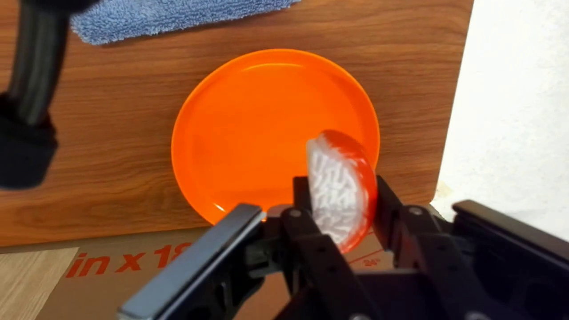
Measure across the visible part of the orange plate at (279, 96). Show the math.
Physical size ≈ 17.8 cm
Edge pixels: (174, 169), (361, 87)
Size in the image = sqrt((361 - 174)^2 + (169 - 87)^2) = 204 px
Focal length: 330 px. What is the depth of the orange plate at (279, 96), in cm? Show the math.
Distance from the camera = focal length * physical size / size in the image = 330 * 17.8 / 204 = 28.8 cm
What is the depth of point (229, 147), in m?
0.30
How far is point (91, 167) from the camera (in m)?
0.30
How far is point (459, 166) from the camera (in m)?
1.22
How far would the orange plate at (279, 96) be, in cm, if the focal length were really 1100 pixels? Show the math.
Distance from the camera = focal length * physical size / size in the image = 1100 * 17.8 / 204 = 96.0 cm
